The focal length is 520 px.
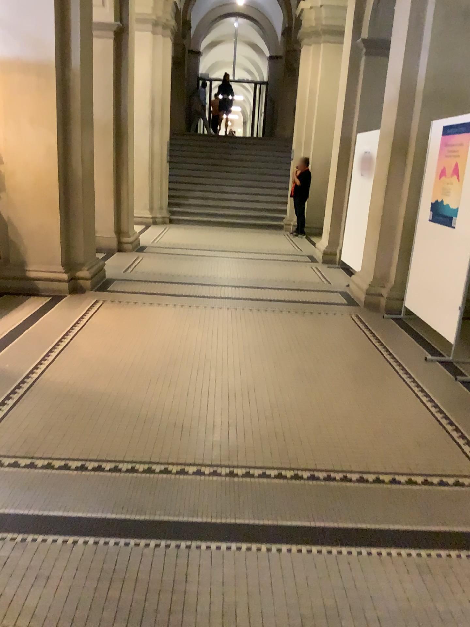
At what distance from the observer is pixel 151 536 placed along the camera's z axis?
2.07 m

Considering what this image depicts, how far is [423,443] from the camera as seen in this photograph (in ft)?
9.50

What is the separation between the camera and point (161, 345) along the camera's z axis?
13.6 feet

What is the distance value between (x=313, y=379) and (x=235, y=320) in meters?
1.36

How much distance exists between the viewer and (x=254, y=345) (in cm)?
428

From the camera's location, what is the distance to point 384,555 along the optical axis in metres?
2.05

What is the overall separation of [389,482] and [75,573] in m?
1.47

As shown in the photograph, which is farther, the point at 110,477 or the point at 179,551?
the point at 110,477

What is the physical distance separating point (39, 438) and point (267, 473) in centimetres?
118

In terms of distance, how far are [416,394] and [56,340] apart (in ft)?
8.83

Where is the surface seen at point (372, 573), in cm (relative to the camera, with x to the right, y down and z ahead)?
(52, 99, 196)

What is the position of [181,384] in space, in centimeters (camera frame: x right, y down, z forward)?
(-35, 52, 348)

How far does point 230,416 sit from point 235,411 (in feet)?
0.23

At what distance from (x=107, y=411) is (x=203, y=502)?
99 centimetres

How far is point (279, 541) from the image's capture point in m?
2.09

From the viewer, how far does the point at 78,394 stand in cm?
323

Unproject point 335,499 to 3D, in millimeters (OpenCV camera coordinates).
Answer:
(459, 875, 2377)

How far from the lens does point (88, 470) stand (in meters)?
2.47

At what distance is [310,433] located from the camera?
2943mm
